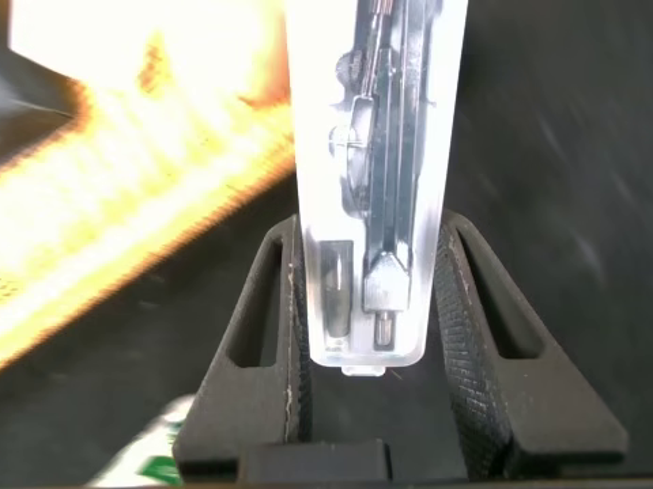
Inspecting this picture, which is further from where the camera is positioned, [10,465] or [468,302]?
[10,465]

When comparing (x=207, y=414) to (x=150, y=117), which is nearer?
(x=207, y=414)

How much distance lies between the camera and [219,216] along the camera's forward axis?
0.253 metres

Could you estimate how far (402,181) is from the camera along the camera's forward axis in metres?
0.098

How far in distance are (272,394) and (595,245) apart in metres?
0.224

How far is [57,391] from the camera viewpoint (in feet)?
0.869

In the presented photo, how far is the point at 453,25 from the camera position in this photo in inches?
3.35

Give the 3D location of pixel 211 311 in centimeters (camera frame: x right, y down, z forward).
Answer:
(-6.6, 3.9, 25.5)

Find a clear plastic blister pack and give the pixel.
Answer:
[373, 190]

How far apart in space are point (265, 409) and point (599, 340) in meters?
0.228

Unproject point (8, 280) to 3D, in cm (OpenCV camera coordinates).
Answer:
(-18.7, 2.1, 25.8)

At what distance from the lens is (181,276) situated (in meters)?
0.256

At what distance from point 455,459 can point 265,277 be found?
0.659ft

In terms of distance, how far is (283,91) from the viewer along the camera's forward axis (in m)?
0.230

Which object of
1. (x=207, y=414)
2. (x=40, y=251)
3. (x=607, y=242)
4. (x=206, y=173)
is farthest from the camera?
(x=40, y=251)

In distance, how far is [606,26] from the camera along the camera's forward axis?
23.1 cm

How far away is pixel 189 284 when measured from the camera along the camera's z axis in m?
0.255
